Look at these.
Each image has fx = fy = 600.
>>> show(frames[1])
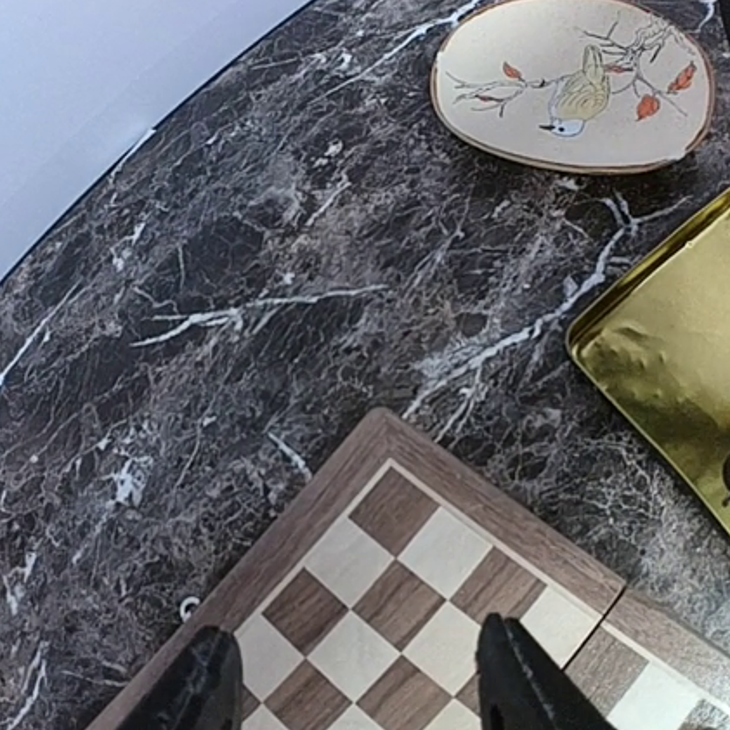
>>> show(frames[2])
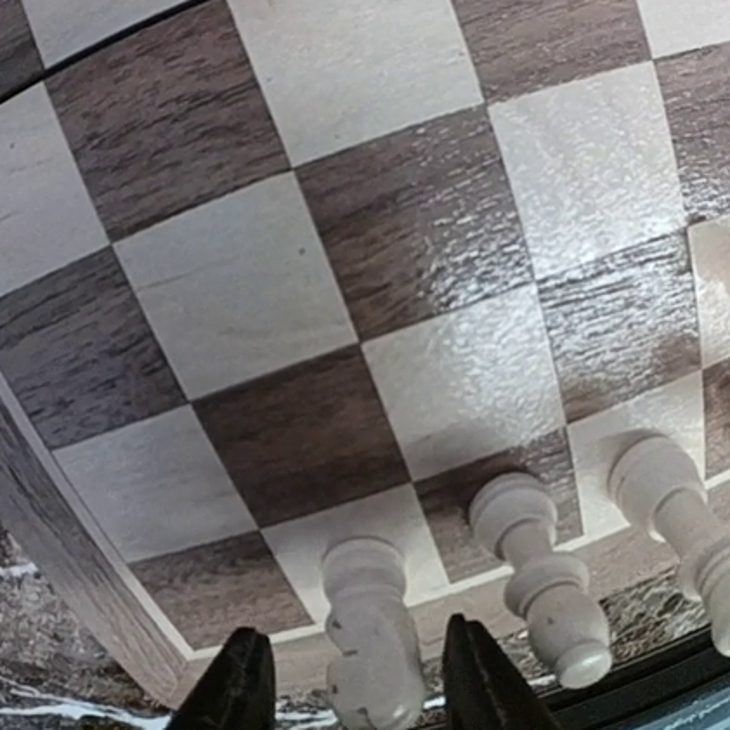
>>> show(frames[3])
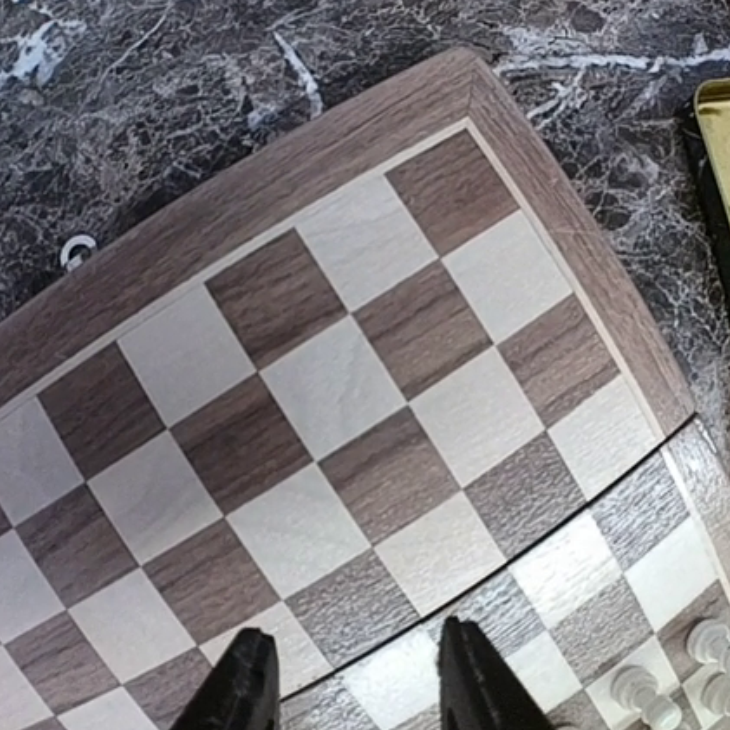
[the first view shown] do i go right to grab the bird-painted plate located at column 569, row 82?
yes
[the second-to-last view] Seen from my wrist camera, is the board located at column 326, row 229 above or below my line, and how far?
Move 6.5 centimetres up.
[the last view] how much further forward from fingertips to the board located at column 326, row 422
Looks like 7.9 centimetres.
